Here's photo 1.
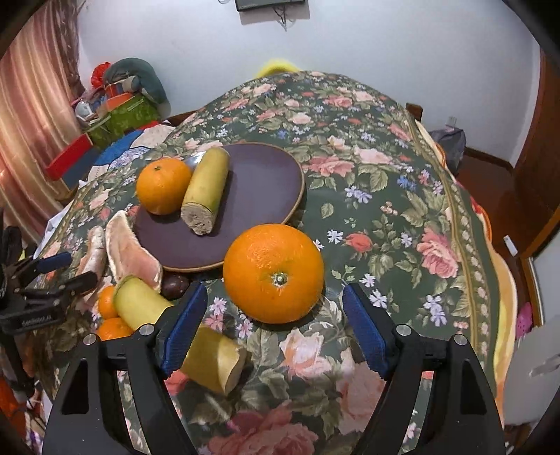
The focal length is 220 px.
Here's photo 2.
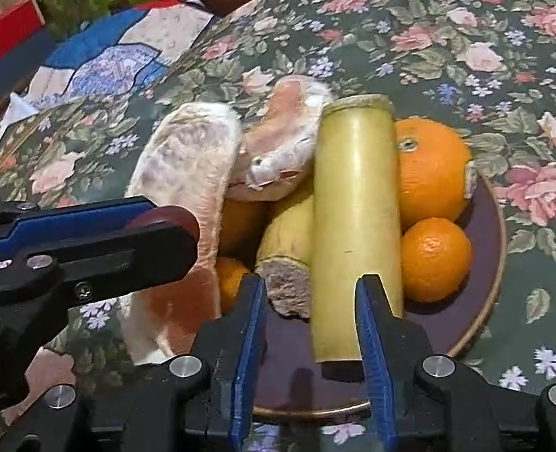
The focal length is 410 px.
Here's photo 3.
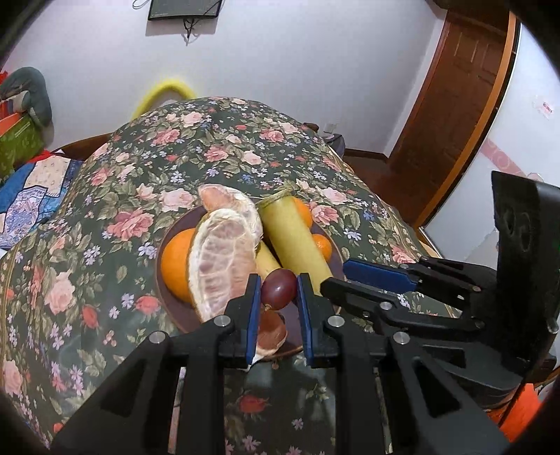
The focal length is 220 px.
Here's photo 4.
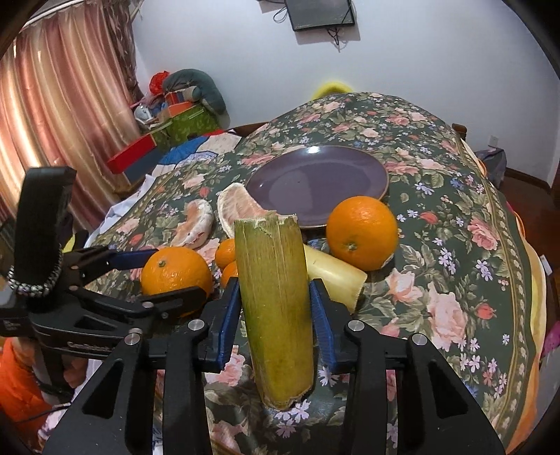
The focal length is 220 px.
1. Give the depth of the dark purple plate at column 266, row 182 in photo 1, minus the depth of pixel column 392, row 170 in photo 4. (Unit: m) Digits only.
-0.043
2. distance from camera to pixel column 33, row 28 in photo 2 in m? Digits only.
0.898
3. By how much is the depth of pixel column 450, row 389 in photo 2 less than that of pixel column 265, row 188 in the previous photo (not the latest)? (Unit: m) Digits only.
0.274
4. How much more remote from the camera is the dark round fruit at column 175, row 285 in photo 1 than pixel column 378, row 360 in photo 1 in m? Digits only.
0.094
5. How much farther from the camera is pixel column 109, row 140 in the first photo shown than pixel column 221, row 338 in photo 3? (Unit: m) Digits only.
1.085
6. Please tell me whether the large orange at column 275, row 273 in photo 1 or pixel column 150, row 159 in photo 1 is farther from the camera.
pixel column 150, row 159 in photo 1
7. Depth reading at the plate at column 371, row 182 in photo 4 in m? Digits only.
0.254
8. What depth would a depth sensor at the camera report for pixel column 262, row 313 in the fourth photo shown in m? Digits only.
0.099
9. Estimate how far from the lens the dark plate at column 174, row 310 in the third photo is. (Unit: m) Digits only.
0.157
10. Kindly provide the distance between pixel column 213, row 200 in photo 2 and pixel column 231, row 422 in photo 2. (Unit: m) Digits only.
0.104
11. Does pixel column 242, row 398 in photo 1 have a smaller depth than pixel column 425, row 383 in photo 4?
No.
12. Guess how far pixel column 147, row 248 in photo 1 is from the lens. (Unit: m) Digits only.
0.186
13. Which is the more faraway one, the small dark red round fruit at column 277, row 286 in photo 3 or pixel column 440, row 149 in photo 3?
pixel column 440, row 149 in photo 3
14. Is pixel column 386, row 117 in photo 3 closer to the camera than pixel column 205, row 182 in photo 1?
No.
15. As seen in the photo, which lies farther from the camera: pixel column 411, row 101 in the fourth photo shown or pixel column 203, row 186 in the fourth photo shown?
pixel column 411, row 101 in the fourth photo shown
